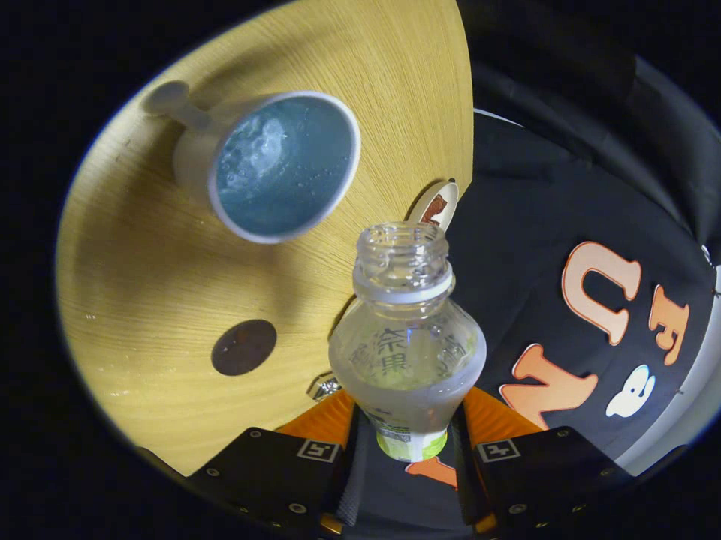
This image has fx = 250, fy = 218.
Where along the depth axis is the dark brown round coaster near (244, 346), counting from the camera? A rough figure will do. Answer in a sentence.
The depth is 310 millimetres.
Along the viewing direction, how far away is the black cloth wall near (571, 210)? A rough figure will do. Tell me briefly.
Looks like 561 millimetres.
Of point (456, 138) and point (206, 239), which lies nearer to the camera? Tell me briefly.
Looks like point (206, 239).
Would you say point (310, 442) lies more than 130 millimetres from where the camera is?
no
